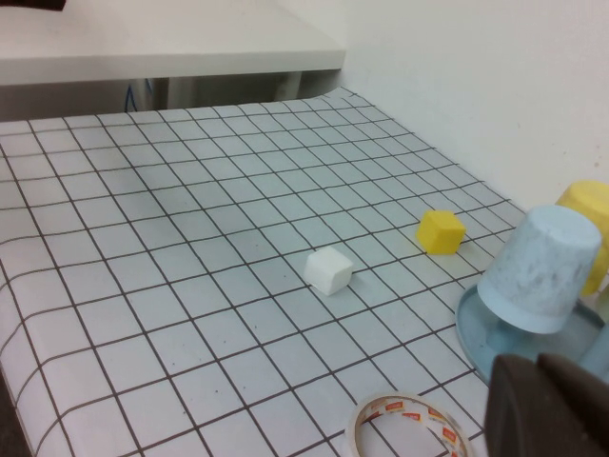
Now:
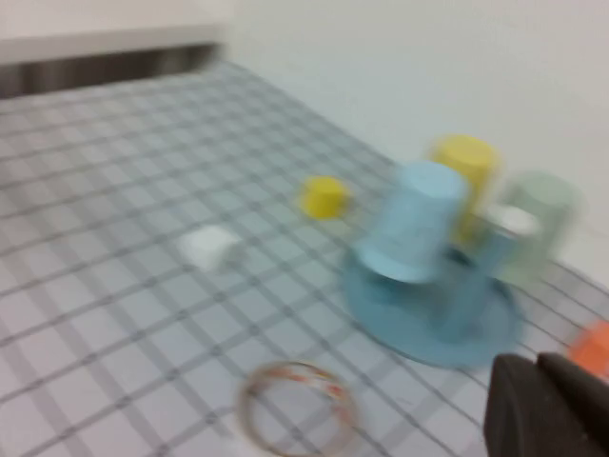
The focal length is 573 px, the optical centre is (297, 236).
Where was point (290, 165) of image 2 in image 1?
[405, 195]
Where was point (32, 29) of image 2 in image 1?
[170, 47]
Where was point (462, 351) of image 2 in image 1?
hidden
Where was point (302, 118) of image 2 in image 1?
[417, 149]
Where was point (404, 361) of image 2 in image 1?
hidden
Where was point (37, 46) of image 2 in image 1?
[173, 63]
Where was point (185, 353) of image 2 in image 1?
[300, 373]
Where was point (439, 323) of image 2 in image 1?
hidden
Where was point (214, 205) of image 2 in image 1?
[330, 228]
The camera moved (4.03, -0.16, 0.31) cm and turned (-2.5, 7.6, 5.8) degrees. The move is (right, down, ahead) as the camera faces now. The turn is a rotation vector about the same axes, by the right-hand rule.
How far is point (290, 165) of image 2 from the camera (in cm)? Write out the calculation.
Match in image 1: (405, 195)
Lens distortion: small
Without the rotation = (405, 195) rotated by (2.5, -7.6, -5.8) degrees = (322, 164)
Shift in x = 322 - 290 = 32 px
Pixels from centre = 322 - 297 = 25 px
Depth = (focal length * move right - pixels from centre * move ahead) / shift = (573 * 4.03 - 25 * 0.31) / 32 = (2309.19 - 7.75) / 32 = 2301.44 / 32 = 71.9 cm
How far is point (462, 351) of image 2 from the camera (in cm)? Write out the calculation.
Match in image 1: hidden, so can't triangulate
Depth ≈ 52.4 cm
